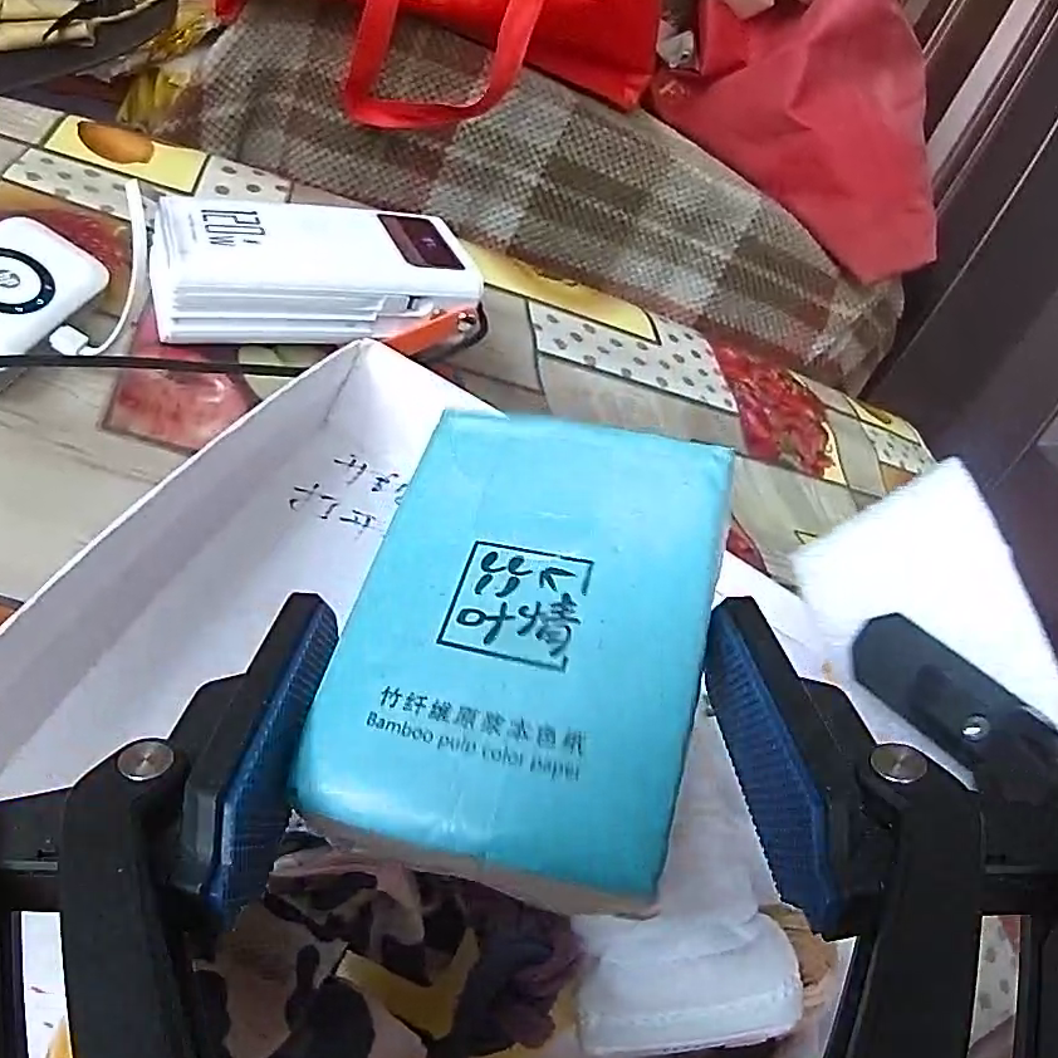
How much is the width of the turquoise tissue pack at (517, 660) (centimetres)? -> The turquoise tissue pack at (517, 660): about 4.7 centimetres.
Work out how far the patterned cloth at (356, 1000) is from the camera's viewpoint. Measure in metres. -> The patterned cloth at (356, 1000) sits about 0.091 metres away.
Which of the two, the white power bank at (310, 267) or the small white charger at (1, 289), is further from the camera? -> The white power bank lies farther out.
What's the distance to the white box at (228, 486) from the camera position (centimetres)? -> The camera is 22.3 centimetres from the white box at (228, 486).
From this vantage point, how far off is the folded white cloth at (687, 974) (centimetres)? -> The depth is 11.5 centimetres.
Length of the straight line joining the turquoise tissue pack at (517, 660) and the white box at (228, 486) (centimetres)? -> My estimate is 15.6 centimetres.
